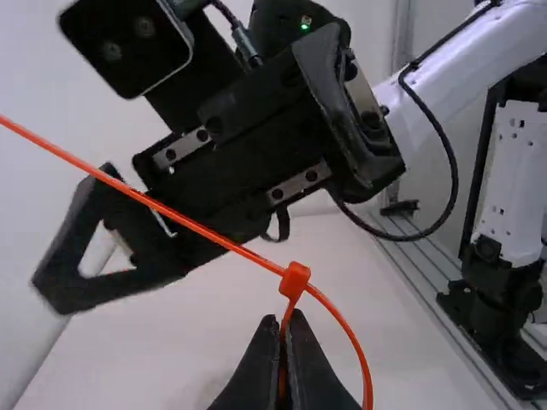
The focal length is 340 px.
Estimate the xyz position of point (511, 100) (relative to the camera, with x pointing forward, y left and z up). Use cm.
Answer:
(35.8, -25.0, 11.7)

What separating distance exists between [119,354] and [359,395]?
0.392 metres

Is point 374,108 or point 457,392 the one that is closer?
point 374,108

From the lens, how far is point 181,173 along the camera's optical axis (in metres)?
0.167

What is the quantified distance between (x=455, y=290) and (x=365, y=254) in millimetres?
247

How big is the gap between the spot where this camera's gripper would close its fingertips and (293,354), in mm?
26

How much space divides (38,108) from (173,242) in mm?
665

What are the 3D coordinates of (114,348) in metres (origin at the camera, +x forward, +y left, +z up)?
(0.567, 0.284, -0.241)

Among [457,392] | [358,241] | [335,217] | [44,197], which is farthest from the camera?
[335,217]

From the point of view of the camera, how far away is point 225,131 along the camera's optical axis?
0.508ft

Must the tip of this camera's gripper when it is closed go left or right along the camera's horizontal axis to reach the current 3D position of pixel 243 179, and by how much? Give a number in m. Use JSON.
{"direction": "left", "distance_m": 0.019}

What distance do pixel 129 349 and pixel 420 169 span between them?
80.8 cm

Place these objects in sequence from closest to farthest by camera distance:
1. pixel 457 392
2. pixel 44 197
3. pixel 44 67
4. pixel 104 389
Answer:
pixel 457 392 < pixel 104 389 < pixel 44 197 < pixel 44 67

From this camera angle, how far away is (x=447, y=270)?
661mm

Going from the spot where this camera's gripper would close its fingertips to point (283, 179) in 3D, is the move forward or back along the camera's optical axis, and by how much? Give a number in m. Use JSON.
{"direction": "forward", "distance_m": 0.074}

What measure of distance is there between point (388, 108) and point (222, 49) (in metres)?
0.154

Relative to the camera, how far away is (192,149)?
0.168 meters

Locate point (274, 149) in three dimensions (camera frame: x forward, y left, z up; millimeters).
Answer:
(162, 3, 29)

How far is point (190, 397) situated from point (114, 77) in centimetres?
47.2

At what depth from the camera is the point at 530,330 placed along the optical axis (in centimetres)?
52.9

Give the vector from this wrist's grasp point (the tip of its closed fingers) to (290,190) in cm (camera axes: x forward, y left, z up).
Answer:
(7.5, -0.4, 4.3)

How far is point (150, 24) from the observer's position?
0.451 feet

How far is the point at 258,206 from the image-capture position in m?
0.166

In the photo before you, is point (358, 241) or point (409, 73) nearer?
point (409, 73)

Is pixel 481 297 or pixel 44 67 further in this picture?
pixel 44 67

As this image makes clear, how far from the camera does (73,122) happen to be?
0.766 meters

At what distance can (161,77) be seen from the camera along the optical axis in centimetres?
15.0
